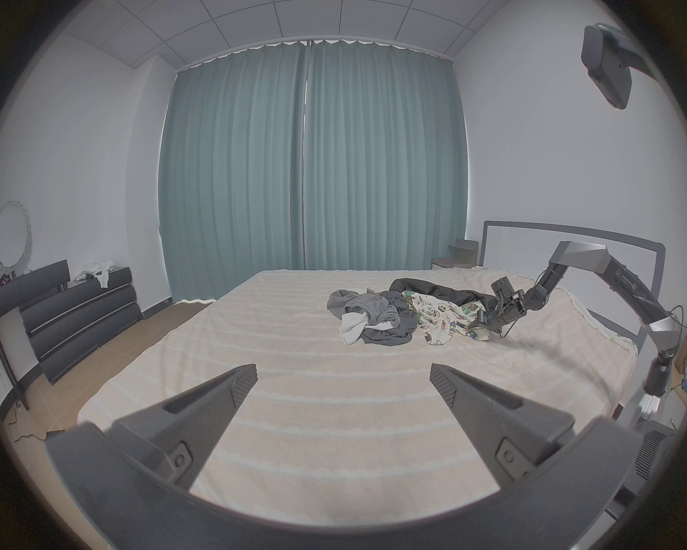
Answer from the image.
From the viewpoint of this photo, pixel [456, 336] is 0.55 m away.
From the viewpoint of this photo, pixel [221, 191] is 1.49 m away.
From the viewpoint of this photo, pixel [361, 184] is 1.55 m away.
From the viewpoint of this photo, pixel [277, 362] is 0.45 m away.
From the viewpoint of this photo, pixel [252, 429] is 0.25 m away.
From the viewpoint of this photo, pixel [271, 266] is 1.70 m away.
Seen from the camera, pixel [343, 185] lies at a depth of 1.54 m.
